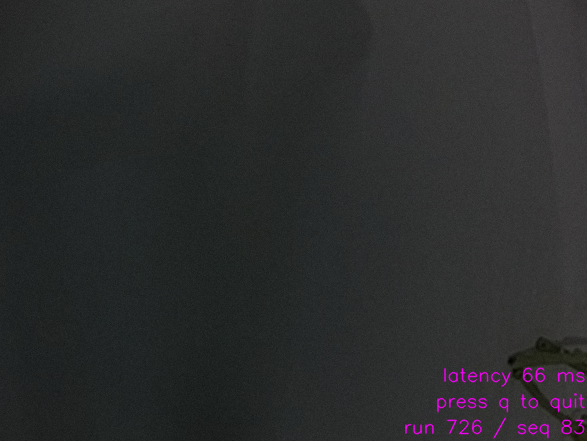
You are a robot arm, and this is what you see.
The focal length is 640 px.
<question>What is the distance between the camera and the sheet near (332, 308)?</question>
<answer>Roughly 13.3 cm from the viewpoint.</answer>
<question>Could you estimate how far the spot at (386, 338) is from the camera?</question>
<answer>15.3 cm from the camera.</answer>
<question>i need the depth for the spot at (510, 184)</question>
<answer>The spot at (510, 184) sits about 21.6 cm away.</answer>
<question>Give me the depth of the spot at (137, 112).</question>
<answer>That's 8.9 cm.</answer>
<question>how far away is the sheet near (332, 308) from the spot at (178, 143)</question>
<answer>approx 5.4 cm</answer>
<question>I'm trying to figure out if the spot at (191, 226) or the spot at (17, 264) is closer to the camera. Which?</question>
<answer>Should be the spot at (17, 264).</answer>
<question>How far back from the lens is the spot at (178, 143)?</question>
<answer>The depth is 9.6 cm.</answer>
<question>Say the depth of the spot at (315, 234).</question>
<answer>The depth is 12.6 cm.</answer>
